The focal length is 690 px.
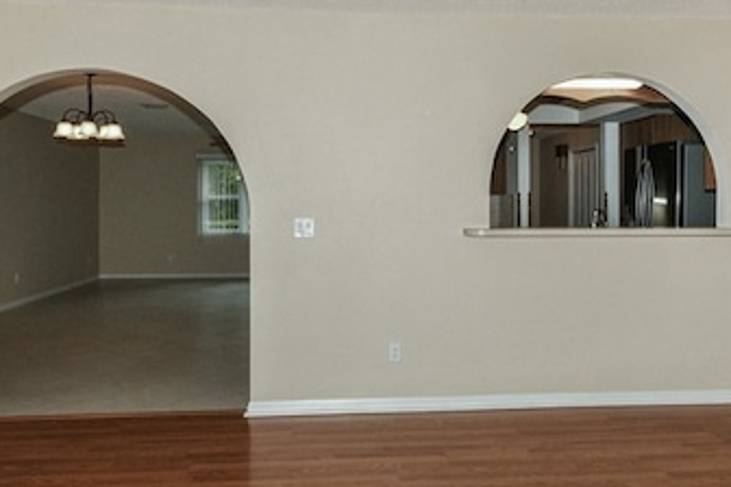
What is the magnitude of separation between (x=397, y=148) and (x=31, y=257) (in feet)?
22.1

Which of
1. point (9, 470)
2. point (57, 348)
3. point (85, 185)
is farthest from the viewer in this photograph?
point (85, 185)

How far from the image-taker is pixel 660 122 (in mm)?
6921

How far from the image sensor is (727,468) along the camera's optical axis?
333 cm

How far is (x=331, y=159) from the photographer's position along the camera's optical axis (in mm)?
4167

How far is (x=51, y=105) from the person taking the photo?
833 cm

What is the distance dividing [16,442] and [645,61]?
167 inches

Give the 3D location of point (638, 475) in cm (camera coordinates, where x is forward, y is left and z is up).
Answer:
(327, -127, -106)

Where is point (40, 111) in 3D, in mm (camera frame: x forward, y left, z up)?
(8781, 4116, 1691)

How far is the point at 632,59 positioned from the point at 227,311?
5.58 metres

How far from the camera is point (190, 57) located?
406 centimetres

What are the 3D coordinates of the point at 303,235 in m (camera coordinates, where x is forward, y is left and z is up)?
(4.19, 0.37, 0.06)

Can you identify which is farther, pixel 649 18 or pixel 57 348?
pixel 57 348

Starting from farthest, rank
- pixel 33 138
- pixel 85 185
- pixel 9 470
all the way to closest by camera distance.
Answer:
1. pixel 85 185
2. pixel 33 138
3. pixel 9 470

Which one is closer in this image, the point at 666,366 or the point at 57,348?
the point at 666,366

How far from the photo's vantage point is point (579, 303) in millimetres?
4312

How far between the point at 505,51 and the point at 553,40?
312 millimetres

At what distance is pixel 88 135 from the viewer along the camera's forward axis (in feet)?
22.5

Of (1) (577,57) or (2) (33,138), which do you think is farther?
(2) (33,138)

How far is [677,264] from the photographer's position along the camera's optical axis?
4.31 metres

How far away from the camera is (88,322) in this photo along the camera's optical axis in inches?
298

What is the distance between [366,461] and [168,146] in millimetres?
9279

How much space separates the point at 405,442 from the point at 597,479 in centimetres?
99
